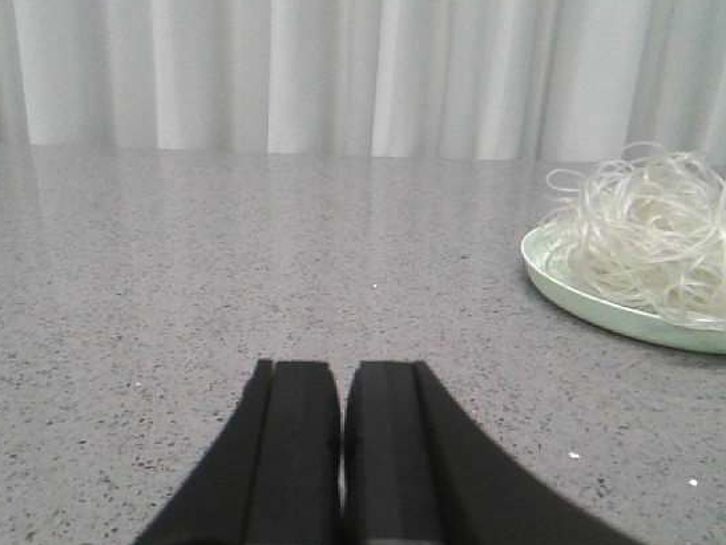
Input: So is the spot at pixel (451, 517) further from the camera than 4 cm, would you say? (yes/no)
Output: yes
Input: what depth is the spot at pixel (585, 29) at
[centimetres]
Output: 75.0 cm
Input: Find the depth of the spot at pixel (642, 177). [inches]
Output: 15.0 in
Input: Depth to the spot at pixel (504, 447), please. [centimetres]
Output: 27.1 cm
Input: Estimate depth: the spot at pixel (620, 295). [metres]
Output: 0.359 m
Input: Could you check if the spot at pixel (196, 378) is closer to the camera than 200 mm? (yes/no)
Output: no
